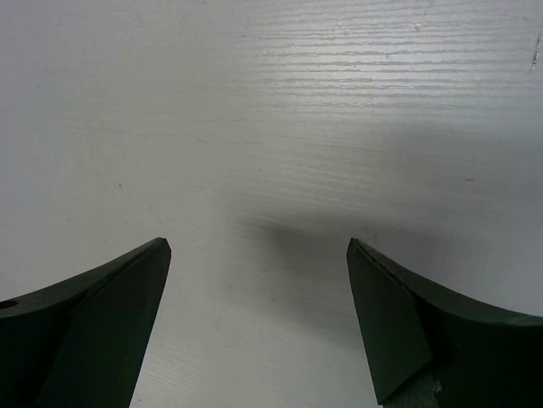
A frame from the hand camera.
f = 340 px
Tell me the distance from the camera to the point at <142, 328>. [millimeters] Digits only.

119

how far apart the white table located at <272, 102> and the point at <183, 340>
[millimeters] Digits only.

199

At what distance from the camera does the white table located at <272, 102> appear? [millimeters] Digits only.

195

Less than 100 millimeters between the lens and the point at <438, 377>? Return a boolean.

true

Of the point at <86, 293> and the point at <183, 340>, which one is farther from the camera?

point at <183, 340>

